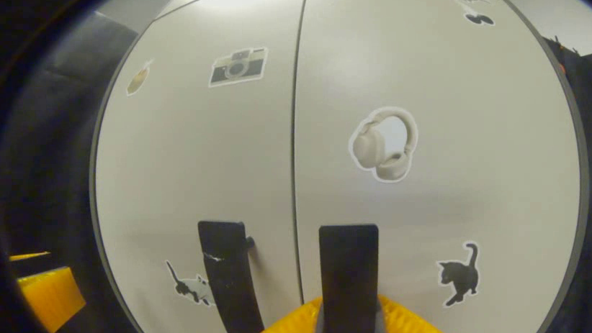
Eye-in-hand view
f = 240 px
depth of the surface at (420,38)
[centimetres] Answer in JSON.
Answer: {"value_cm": 14.0}
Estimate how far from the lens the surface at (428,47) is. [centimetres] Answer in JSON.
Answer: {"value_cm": 13.7}
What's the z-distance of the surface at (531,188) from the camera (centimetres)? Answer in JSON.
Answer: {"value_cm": 10.4}
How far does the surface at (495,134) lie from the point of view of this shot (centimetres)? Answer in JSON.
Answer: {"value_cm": 11.8}
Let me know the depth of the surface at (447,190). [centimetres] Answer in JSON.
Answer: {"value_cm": 12.3}
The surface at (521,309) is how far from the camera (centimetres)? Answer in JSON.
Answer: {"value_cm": 8.7}
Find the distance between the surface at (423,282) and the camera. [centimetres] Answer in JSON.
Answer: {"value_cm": 11.7}
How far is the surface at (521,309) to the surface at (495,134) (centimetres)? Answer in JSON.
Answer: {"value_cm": 17.9}
